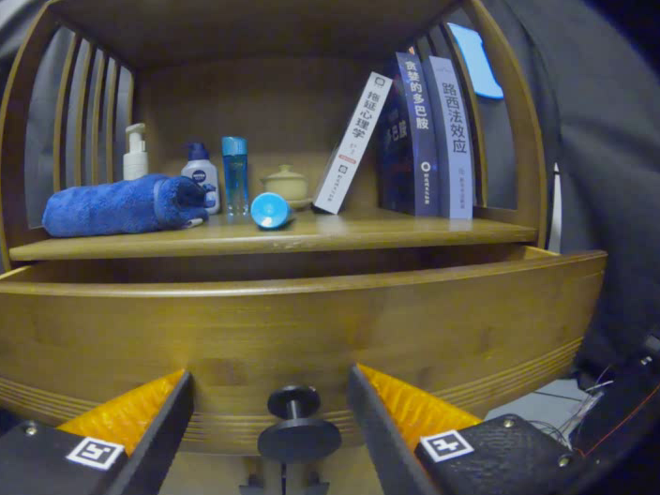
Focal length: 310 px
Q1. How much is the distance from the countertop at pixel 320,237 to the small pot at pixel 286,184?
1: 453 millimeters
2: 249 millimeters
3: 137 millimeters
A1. 2

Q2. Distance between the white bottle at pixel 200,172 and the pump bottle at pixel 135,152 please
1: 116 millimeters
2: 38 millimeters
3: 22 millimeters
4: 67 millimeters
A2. 1

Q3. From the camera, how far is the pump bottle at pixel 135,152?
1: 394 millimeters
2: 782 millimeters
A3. 1

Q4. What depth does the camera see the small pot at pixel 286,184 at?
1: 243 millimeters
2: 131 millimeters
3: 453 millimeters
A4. 3

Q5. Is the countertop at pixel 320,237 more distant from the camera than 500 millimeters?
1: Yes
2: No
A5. 2

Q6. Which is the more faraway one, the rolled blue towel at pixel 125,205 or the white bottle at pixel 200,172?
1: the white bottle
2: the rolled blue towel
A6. 1

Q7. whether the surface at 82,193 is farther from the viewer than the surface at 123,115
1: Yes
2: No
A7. 2

